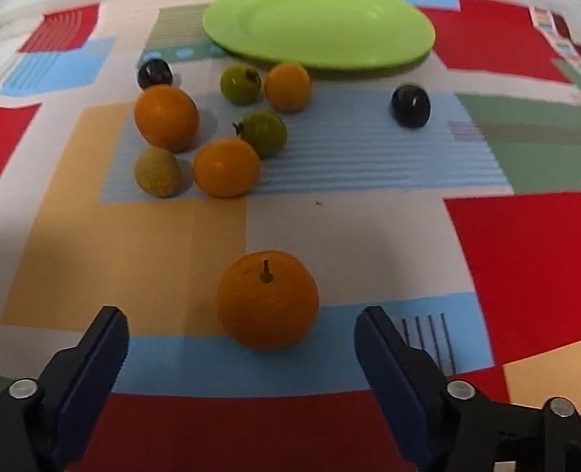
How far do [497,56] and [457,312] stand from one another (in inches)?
11.92

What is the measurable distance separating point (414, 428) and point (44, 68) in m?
0.411

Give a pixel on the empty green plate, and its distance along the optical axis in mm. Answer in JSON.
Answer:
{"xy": [318, 32], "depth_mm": 322}

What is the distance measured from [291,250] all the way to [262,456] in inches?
3.83

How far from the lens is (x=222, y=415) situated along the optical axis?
0.462ft

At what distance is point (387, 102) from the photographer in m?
0.264

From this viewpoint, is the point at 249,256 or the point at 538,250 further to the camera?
the point at 538,250

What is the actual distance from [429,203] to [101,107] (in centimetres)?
24.1

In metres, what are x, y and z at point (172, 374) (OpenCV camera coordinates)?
(-0.048, 0.059, 0.150)

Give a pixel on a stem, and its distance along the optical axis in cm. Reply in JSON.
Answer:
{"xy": [266, 277], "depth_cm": 13.8}

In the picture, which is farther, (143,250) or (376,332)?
(143,250)

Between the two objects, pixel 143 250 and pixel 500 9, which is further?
pixel 500 9

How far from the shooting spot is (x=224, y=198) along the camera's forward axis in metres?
0.206

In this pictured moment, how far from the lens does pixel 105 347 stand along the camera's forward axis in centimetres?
8.9

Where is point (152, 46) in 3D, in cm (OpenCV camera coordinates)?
(-12.7, -18.0, 31.6)

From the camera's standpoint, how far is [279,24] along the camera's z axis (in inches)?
13.04

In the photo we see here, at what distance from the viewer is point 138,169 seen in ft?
0.641

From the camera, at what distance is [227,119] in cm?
24.7

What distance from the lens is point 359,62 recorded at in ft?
0.868
